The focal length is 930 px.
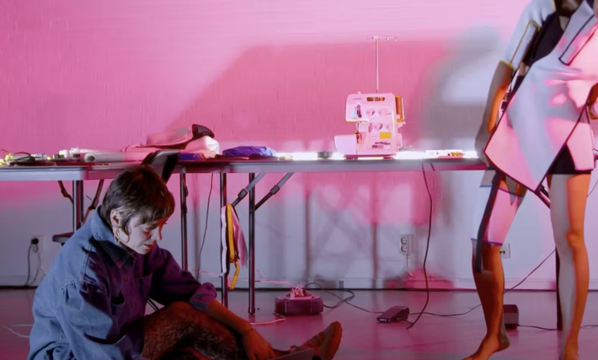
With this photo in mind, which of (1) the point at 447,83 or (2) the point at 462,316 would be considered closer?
(2) the point at 462,316

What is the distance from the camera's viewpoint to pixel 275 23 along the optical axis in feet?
18.2

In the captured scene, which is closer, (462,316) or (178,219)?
(462,316)

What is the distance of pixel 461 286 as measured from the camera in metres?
5.45

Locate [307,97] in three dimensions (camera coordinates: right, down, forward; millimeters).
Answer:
(48, -490, 5524)

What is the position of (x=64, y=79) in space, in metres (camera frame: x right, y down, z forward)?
(-1.43, -0.61, 5.75)

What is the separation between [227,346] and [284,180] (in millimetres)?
2187

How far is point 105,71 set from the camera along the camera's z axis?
5.70 metres

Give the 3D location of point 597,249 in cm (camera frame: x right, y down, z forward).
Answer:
(172, 40, 529)

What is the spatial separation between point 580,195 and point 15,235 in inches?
150

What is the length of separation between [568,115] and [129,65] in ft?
10.6

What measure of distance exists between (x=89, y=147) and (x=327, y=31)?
1.64m

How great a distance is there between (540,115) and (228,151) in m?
1.50

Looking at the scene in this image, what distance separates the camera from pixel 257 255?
5.61 m

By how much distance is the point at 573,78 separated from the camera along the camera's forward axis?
3142mm

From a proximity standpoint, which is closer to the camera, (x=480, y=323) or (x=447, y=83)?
(x=480, y=323)

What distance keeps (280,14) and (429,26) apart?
0.88 meters

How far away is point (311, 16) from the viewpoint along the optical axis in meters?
5.51

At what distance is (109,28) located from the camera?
5.69 metres

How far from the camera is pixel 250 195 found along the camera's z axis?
16.0 ft

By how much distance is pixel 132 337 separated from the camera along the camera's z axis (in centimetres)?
264
